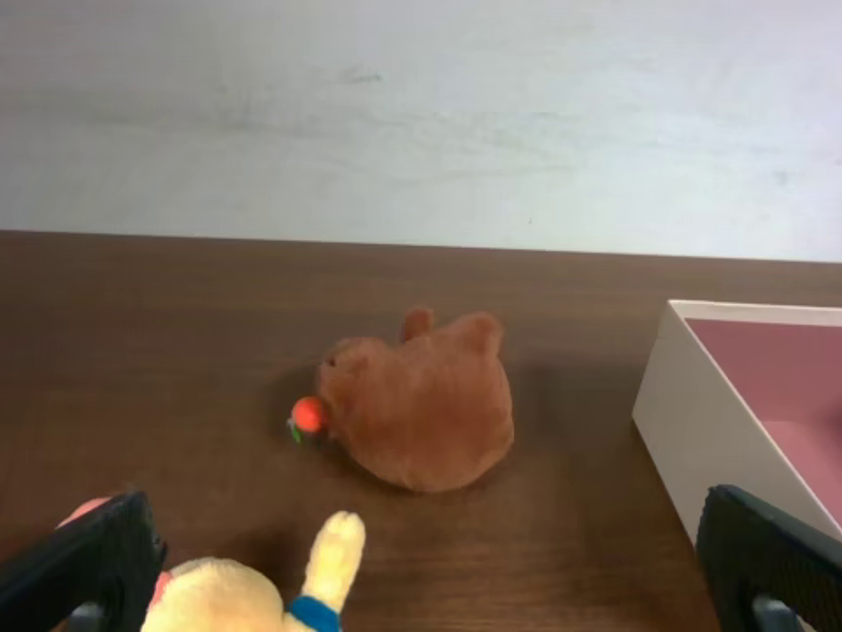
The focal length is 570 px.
1. If the jaws kept going straight ahead, would they pass within 0.04 meters of the brown plush toy at x=411, y=406? (yes/no)
no
2. Horizontal and vertical move so the jaws point at the yellow plush toy at x=216, y=597 (metres)? Roughly is fine.
0.08 meters left; 0.10 meters down
3. How much more forward travel do the fingers need to be level with the yellow plush toy at x=216, y=597 (metres)? Roughly is fine.
0.06 meters
4. In the direction the fingers point, how far is the brown plush toy at x=411, y=406 ahead of the jaws (metres)? Roughly is fine.
0.18 meters
